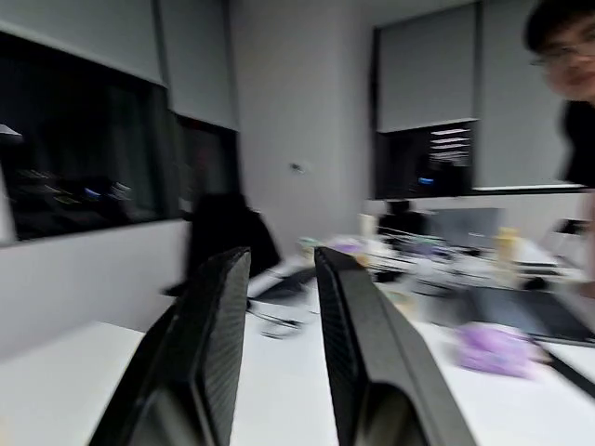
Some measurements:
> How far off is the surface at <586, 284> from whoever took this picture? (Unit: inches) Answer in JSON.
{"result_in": 34.1}
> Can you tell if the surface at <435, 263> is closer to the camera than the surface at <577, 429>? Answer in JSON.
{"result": false}
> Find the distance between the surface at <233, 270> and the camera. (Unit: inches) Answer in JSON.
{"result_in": 3.1}
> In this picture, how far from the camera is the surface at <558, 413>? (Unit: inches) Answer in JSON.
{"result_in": 16.6}
